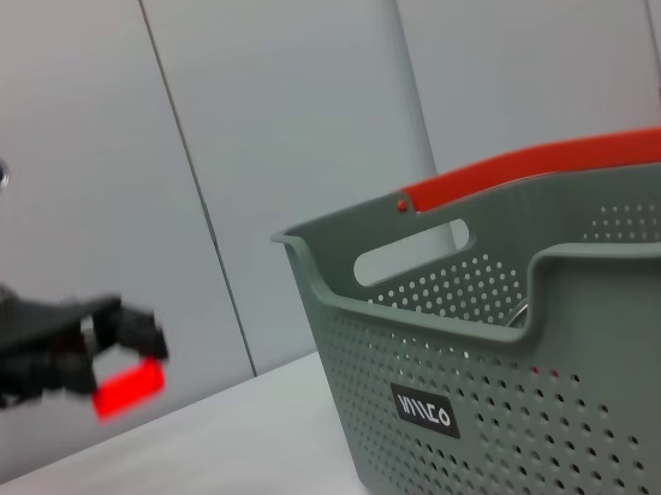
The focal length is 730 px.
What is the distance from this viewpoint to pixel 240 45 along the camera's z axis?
0.836m

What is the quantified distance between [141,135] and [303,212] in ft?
0.688

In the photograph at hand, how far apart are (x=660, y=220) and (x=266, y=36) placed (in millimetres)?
499

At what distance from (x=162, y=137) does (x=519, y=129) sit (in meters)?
0.386

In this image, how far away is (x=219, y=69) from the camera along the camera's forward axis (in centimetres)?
83.0

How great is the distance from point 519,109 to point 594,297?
0.506 meters

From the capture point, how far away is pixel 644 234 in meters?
0.536

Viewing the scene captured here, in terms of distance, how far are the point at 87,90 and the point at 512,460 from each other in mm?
625

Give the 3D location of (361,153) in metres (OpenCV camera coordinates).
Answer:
(0.038, -0.117, 0.902)

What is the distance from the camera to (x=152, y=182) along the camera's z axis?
0.816 m

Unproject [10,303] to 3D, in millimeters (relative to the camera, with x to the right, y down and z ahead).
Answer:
(-215, 38, 489)

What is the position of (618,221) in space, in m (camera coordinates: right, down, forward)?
(0.215, -0.019, 0.552)

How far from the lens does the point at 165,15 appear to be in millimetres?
804

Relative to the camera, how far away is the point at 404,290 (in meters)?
0.578

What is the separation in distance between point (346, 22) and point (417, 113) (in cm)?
14.3

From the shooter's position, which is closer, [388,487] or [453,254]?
[388,487]

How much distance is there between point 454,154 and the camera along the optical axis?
0.865 metres

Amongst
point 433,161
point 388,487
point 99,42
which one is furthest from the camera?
point 433,161

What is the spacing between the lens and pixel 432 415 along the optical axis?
381mm

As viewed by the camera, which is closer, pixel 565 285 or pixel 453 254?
pixel 565 285

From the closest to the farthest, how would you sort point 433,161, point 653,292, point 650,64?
point 653,292 < point 650,64 < point 433,161

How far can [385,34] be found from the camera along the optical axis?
0.896 metres

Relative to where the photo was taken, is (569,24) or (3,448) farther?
(3,448)
